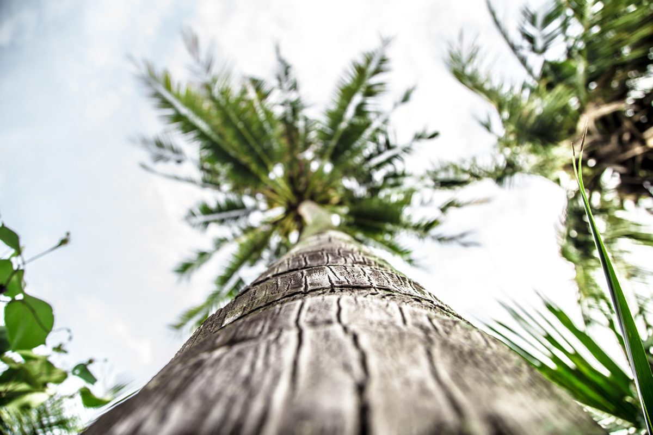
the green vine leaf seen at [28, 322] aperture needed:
6.4 cm
